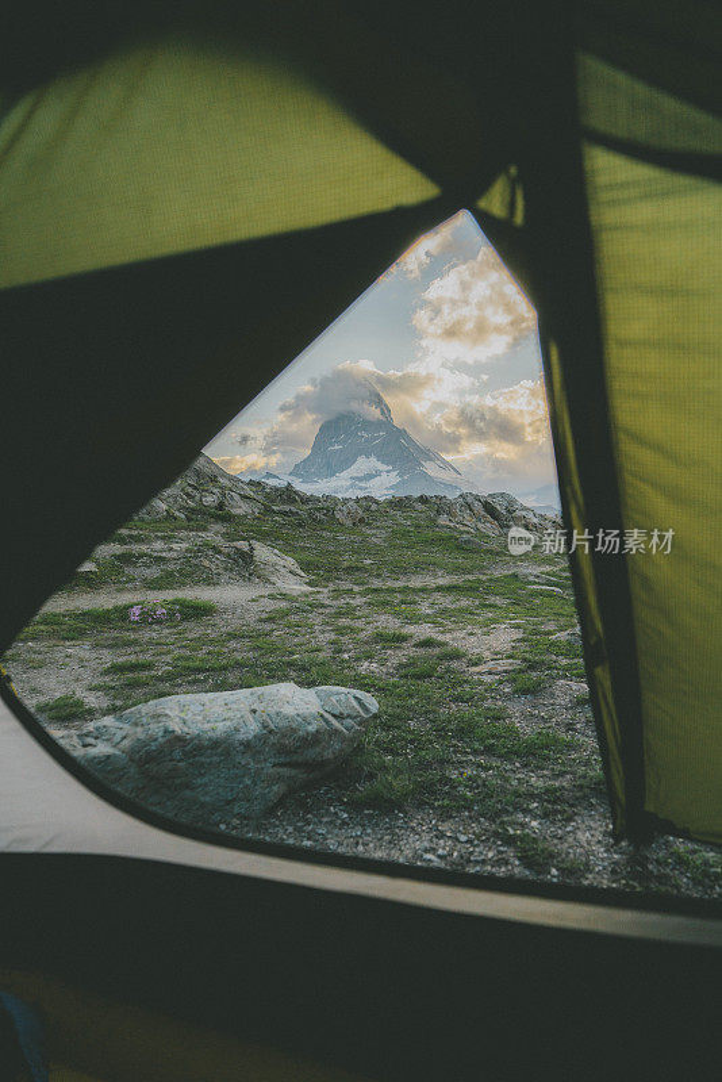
[request] What depth would a depth sensor at the camera report for the rock located at (x=225, y=748)?
[reply] 6.8 ft
